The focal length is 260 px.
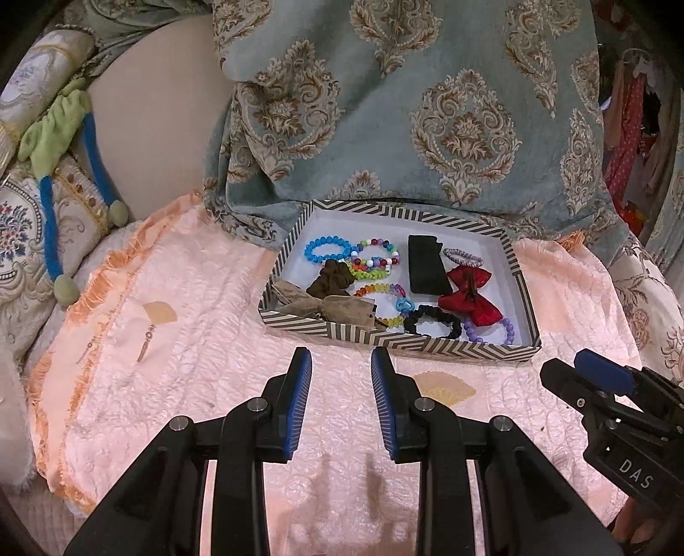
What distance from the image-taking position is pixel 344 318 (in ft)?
0.881

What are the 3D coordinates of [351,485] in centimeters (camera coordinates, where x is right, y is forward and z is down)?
(0.8, 18.0, 17.1)

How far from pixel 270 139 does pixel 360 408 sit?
0.389 m

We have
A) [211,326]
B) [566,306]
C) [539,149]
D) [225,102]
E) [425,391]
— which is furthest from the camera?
[225,102]

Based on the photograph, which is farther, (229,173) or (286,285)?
(229,173)

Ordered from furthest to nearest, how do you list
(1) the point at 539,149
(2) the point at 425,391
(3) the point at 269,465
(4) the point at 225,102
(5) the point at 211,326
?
(4) the point at 225,102, (1) the point at 539,149, (5) the point at 211,326, (2) the point at 425,391, (3) the point at 269,465

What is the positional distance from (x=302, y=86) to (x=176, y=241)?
348 millimetres

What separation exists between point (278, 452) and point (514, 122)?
0.550 meters

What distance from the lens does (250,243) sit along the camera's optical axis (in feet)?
1.344

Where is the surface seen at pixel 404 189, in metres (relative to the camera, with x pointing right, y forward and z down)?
(0.102, 0.404, -0.160)

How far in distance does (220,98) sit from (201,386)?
0.502 m

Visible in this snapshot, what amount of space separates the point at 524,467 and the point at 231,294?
0.330m

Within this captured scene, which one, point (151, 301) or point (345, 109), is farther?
point (345, 109)

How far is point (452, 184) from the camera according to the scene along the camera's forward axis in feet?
1.307

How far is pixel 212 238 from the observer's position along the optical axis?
16.53 inches

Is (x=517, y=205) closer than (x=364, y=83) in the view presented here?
No

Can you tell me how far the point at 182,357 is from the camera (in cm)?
26.5

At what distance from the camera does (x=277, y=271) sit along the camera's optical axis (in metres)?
0.323

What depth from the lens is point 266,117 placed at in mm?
339

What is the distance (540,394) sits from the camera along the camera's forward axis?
8.85 inches

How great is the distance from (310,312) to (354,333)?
52 millimetres

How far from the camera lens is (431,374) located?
10.15 inches

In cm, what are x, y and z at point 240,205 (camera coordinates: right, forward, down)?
(-18.4, 43.4, -14.6)
